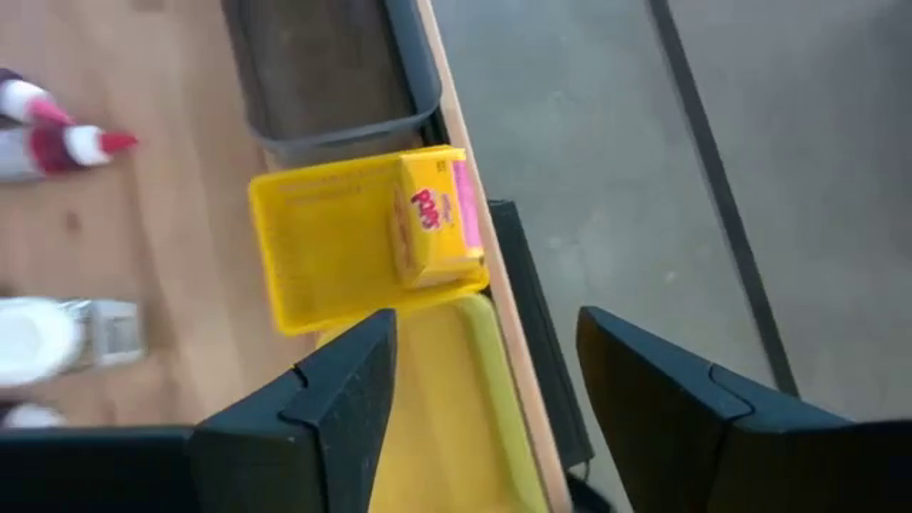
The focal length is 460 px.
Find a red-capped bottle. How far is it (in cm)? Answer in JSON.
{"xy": [46, 151], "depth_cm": 31.7}
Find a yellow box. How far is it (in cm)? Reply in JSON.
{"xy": [438, 248], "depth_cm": 26.6}
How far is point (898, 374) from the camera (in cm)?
154.9
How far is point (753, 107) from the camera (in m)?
1.605
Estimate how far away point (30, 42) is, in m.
0.353
